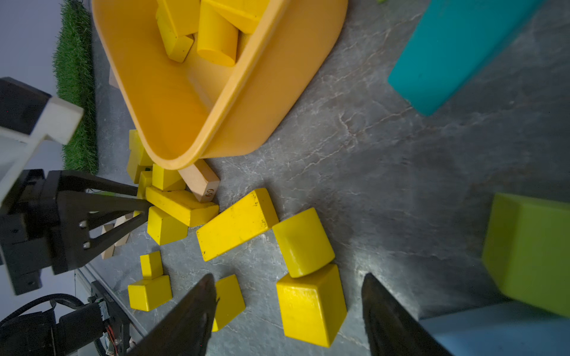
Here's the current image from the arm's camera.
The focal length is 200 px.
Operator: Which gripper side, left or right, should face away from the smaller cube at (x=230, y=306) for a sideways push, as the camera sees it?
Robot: right
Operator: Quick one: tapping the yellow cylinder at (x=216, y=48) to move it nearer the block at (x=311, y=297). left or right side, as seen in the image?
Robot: left
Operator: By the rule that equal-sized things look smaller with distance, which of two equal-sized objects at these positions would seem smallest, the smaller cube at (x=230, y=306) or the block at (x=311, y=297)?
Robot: the smaller cube
